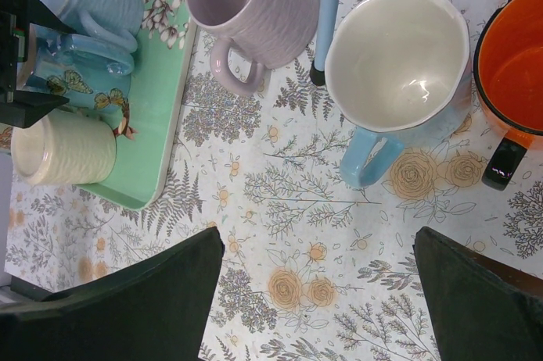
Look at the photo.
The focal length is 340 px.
If you cut out the lavender mug located at <264, 27> and the light blue mug located at <82, 66> and pasted them in a row keeping their left-to-right order, which would be leftmost, the lavender mug located at <264, 27> or the light blue mug located at <82, 66>?
(A) the lavender mug
(B) the light blue mug
B
If this image had been mistakenly mirrored left-to-right, on which side of the light blue mug located at <82, 66> would the lavender mug located at <264, 27> appear, left or right?
(A) right
(B) left
B
If I add a logo on one half, which half keeps it off the part of the tray located at <132, 187>, right or left?
(A) left
(B) right
B
